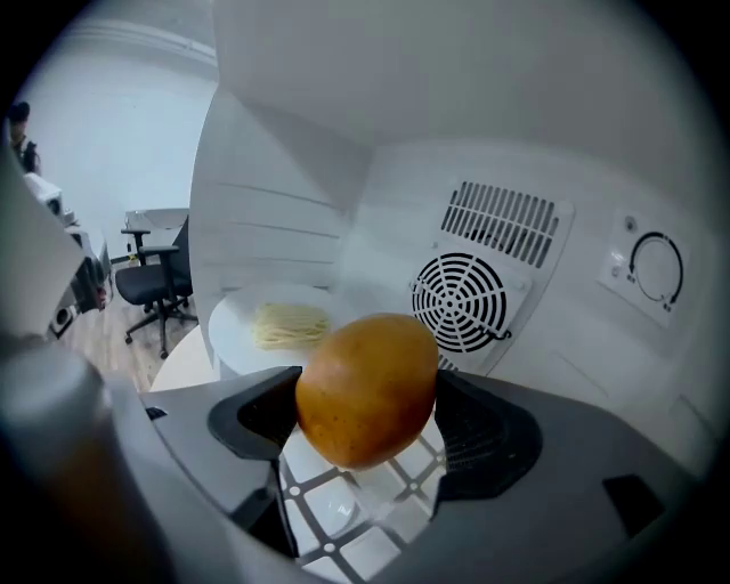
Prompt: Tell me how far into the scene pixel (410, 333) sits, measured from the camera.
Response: Pixel (410, 333) sits 0.083 m from the camera.

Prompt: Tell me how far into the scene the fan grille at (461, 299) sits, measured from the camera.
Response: The fan grille at (461, 299) sits 0.120 m from the camera.

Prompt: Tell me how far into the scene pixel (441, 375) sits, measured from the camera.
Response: Pixel (441, 375) sits 0.075 m from the camera.

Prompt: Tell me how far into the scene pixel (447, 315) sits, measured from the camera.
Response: Pixel (447, 315) sits 0.128 m from the camera.

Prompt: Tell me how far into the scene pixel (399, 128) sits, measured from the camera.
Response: Pixel (399, 128) sits 0.125 m from the camera.

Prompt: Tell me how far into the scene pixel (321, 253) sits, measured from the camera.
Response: Pixel (321, 253) sits 0.234 m from the camera.

